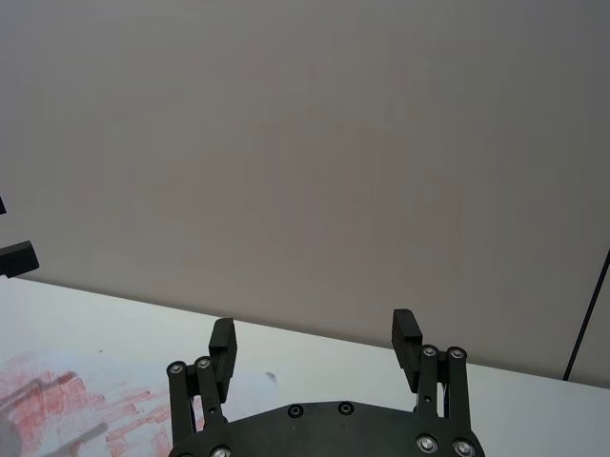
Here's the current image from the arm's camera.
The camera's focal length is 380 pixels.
(1) Could you tell me how far apart the surface at x=363, y=439 and the surface at x=51, y=104 really are?
A) 20.4 in
B) 12.6 in
Solution: A
(2) distance from camera to the surface at x=363, y=439?
A) 2.2 in
B) 3.5 in
C) 5.7 in
D) 9.1 in
Solution: B
(3) Estimate depth: the surface at x=250, y=297.
A) 18.9 in
B) 28.6 in
Solution: A
(4) Find the distance between the surface at x=51, y=104 and the camera.
A) 39.8 in
B) 26.4 in
C) 17.5 in
Solution: C
(5) The surface at x=83, y=189 vs the surface at x=498, y=236: how much deeper into the scene is the first?
A) 5.1 in
B) 3.2 in
C) 2.0 in
D) 1.2 in
Solution: B
(6) depth from camera for the surface at x=37, y=441
A) 24.7 in
B) 12.4 in
C) 6.2 in
D) 3.1 in
Solution: B
